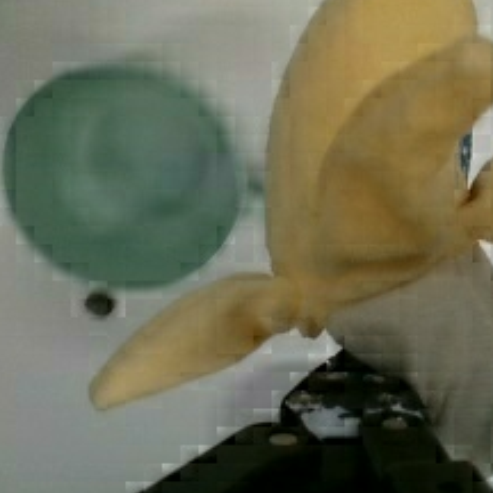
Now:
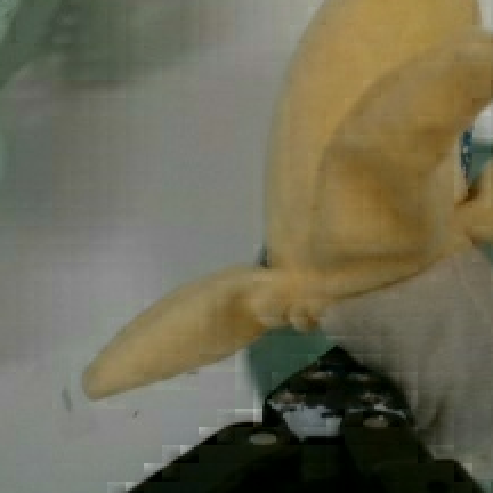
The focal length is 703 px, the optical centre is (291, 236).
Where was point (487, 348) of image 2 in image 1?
moved
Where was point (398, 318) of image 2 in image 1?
moved
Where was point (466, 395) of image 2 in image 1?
moved
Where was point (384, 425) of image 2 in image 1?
on the gripper
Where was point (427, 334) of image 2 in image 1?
moved
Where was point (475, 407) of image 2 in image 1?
moved
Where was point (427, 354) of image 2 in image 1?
moved
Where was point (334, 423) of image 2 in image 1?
on the gripper
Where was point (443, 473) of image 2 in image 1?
on the gripper
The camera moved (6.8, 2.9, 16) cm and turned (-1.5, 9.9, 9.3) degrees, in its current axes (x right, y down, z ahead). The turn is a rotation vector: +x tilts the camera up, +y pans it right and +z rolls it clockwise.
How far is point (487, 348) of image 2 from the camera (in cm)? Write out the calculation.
In image 1: it moved, so can't triangulate
Estimated depth ≈ 16.1 cm
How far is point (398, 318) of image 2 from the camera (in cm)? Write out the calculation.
In image 1: it moved, so can't triangulate
Estimated depth ≈ 16.3 cm
